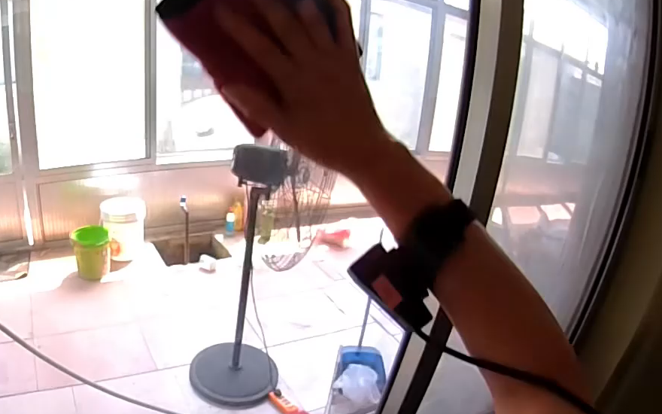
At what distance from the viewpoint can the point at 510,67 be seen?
1.425 ft

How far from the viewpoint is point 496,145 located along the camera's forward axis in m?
0.455

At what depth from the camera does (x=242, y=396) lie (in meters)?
1.971

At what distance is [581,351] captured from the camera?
96.1 cm
